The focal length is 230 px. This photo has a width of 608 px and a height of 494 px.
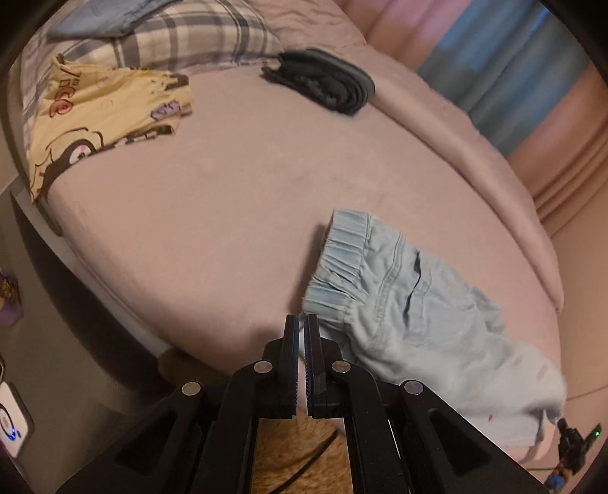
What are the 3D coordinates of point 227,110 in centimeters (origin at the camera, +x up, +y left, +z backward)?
(22.0, 11.0, -28.0)

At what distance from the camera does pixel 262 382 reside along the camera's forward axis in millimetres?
71

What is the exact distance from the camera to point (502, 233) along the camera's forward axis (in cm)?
50.4

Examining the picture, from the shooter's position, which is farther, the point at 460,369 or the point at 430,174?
the point at 430,174

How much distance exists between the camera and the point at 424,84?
31.52 inches

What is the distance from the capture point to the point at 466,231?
0.38 meters

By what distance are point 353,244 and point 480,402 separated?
19.5cm

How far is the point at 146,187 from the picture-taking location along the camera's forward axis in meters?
0.18

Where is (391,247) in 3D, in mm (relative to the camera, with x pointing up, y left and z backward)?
(12, -76, -190)

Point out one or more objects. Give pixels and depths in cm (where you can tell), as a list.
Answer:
- folded dark grey garment [326,81]: 35.1 cm
- light blue pants [410,315]: 16.1 cm
- pink bed sheet [236,182]: 22.0 cm
- yellow cartoon-print garment [102,113]
- rolled pink comforter [456,125]
- plaid pillow [189,34]

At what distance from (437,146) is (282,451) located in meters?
0.72

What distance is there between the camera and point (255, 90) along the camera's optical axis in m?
0.34

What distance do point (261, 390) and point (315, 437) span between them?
0.415 ft

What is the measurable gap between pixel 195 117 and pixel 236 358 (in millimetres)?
296

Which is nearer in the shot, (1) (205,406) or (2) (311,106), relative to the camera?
(1) (205,406)

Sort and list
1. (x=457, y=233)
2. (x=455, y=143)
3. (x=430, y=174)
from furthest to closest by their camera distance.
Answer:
1. (x=455, y=143)
2. (x=430, y=174)
3. (x=457, y=233)

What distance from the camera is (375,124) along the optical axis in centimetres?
44.9

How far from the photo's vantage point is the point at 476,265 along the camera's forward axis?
0.34 metres
